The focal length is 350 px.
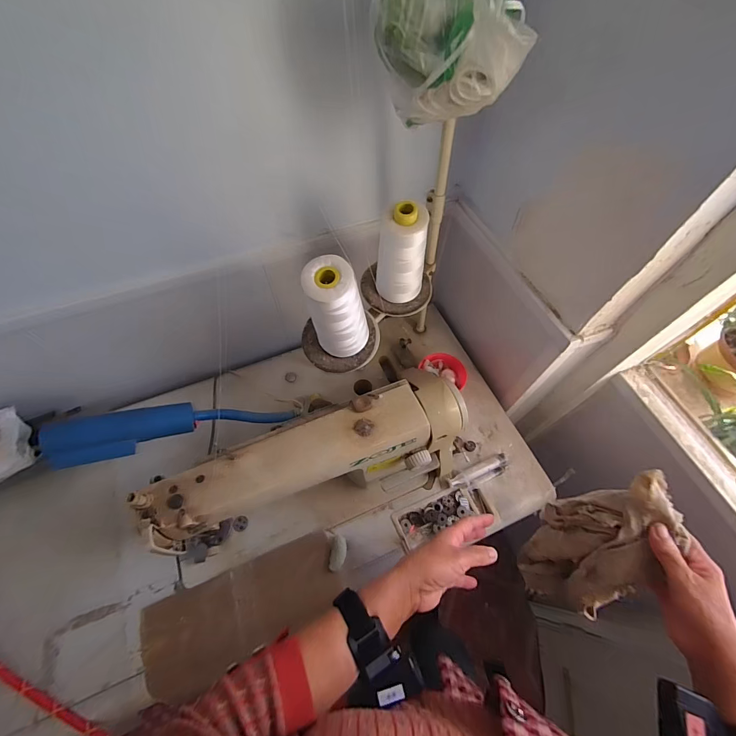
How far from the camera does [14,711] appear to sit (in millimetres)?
530

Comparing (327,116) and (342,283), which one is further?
(327,116)

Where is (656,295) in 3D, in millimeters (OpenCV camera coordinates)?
(395, -100, 474)

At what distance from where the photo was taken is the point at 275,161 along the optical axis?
1.751ft

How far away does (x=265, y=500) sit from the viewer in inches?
19.10

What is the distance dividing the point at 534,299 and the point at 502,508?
393 mm

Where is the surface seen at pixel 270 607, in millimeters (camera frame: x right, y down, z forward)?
(-166, 406, 591)

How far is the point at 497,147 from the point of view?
55.2 centimetres

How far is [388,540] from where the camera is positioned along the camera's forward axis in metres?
0.632

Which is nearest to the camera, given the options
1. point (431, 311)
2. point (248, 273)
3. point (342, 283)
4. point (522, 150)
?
point (342, 283)

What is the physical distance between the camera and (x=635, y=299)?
0.485 m

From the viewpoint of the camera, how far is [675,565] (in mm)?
360

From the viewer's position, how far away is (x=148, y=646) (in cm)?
56.1

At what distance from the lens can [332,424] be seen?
1.672 feet

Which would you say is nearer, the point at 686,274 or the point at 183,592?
the point at 686,274

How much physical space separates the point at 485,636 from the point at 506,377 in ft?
3.171

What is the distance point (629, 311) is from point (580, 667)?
3.184 feet

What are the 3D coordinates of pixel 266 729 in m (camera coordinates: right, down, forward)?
(-0.079, 0.280, 0.272)

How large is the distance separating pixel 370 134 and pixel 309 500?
0.633 meters

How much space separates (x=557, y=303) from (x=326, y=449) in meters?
0.429

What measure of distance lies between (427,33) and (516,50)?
99mm

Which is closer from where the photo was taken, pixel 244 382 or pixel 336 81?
pixel 336 81

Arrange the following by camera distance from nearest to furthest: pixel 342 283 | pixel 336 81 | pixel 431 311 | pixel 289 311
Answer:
1. pixel 342 283
2. pixel 336 81
3. pixel 289 311
4. pixel 431 311
